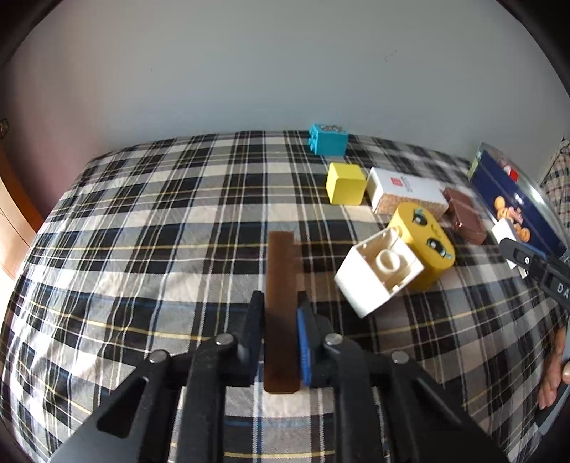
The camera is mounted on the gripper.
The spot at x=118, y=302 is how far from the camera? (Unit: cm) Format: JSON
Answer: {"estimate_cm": 11.9}
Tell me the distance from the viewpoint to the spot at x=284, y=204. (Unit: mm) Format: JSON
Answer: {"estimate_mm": 182}
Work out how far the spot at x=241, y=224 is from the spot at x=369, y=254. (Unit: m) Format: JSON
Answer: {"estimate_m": 0.100}
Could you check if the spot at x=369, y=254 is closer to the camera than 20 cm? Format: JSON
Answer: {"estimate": true}
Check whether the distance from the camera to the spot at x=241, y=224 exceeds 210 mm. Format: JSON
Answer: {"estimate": false}
